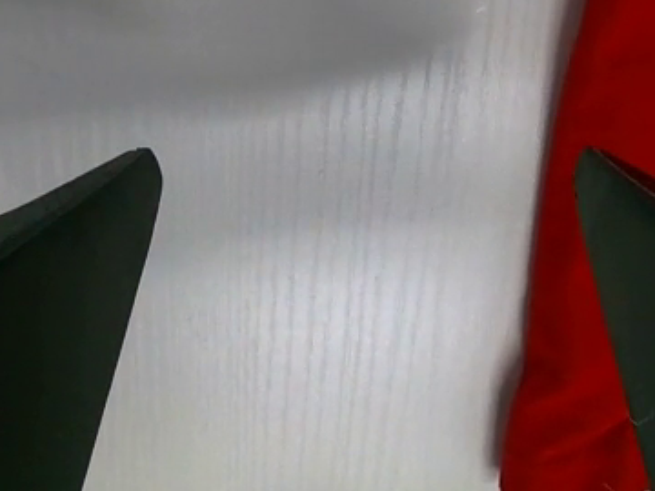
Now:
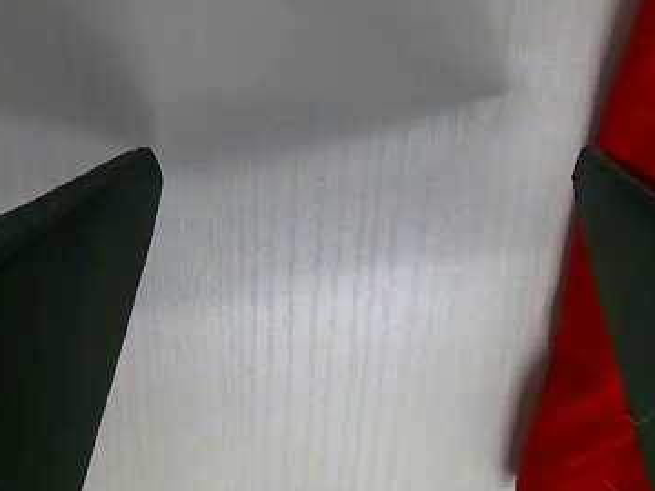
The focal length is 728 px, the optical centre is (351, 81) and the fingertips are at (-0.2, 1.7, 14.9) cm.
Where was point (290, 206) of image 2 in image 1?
[293, 193]
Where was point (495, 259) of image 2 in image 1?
[476, 249]
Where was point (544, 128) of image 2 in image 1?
[519, 132]
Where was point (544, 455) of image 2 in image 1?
[522, 448]
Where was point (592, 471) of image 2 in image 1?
[562, 465]
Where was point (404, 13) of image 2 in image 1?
[396, 26]
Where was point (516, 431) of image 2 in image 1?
[498, 422]
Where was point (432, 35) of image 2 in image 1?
[420, 46]
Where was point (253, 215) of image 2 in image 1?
[261, 200]
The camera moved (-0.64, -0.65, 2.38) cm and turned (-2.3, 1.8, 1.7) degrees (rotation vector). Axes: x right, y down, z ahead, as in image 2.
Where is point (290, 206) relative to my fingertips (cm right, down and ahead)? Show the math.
Same point in image 1: (293, 193)
Lens distortion: small
Without the rotation = (293, 193) rotated by (2.3, -1.8, -1.7) degrees = (273, 166)
Shift in y = 166 - 206 = -40 px
Pixels from centre = 166 - 81 = 85 px
Depth = (focal length * move down - pixels from centre * move ahead) / shift = (728 * (-0.65) - 85 * 2.38) / (-40) = (-473.2 - 202.3) / (-40) = -675.5 / (-40) = 16.9 cm
Right of the camera = (x - centre x) * depth / focal length = (290 - 351) * 16.9 / 728 = -1.4 cm
Down from the camera = (y - centre y) * depth / focal length = (206 - 81) * 16.9 / 728 = 2.9 cm
Offset = (right, down, depth) - fingertips = (-1.4, 2.9, 16.9) - (-0.2, 1.7, 14.9) = (-1.2, 1.2, 2.0) cm
Between the fingers? no
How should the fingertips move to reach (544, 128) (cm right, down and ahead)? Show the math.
Same point in image 1: (519, 132)
Lens distortion: small
Without the rotation = (519, 132) rotated by (2.3, -1.8, -1.7) degrees = (496, 98)
Shift in x = 496 - 544 = -48 px
Pixels from centre = 496 - 351 = 145 px
Depth = (focal length * move right - pixels from centre * move ahead) / shift = (728 * (-0.64) - 145 * 2.38) / (-48) = (-465.92 - 345.1) / (-48) = -811.02 / (-48) = 16.9 cm
Right of the camera = (x - centre x) * depth / focal length = (544 - 351) * 16.9 / 728 = 4.5 cm
Down from the camera = (y - centre y) * depth / focal length = (128 - 81) * 16.9 / 728 = 1.1 cm
Offset = (right, down, depth) - fingertips = (4.5, 1.1, 16.9) - (-0.2, 1.7, 14.9) = (4.7, -0.6, 2.0) cm
Between the fingers? no
